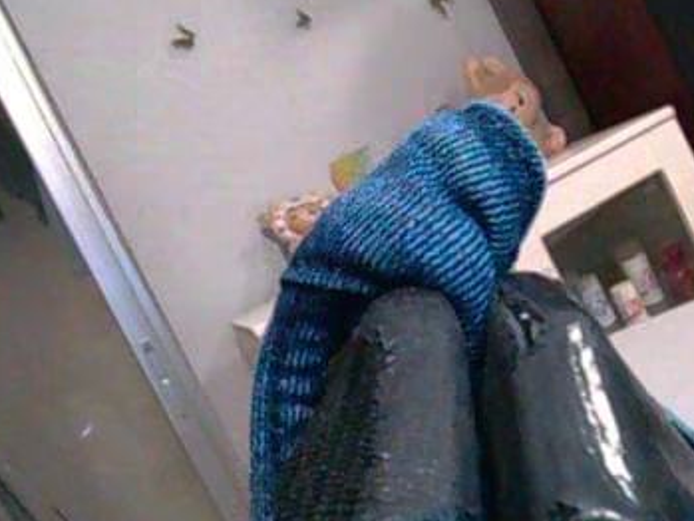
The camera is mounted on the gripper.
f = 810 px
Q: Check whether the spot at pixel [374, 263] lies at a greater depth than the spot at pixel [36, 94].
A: no
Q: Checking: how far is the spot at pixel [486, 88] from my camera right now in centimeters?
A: The camera is separated from the spot at pixel [486, 88] by 148 centimeters.
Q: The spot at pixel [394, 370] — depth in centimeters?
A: The image puts the spot at pixel [394, 370] at a depth of 8 centimeters.
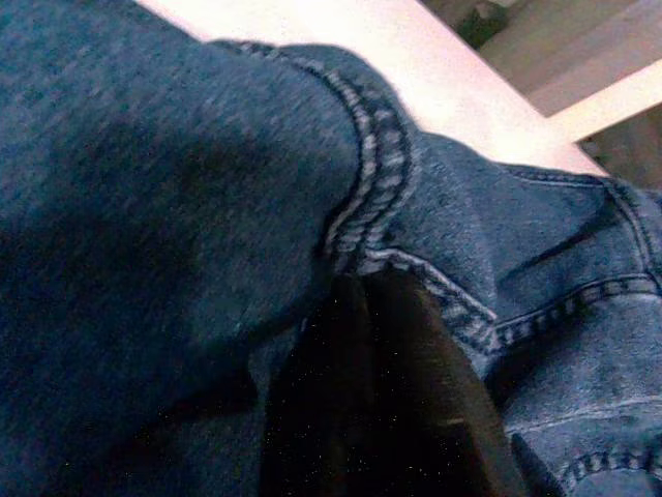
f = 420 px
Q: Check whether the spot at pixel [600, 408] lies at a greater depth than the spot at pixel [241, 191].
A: yes
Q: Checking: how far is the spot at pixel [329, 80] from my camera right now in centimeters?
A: The camera is separated from the spot at pixel [329, 80] by 8 centimeters.
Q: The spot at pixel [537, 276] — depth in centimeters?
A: The image puts the spot at pixel [537, 276] at a depth of 13 centimeters.
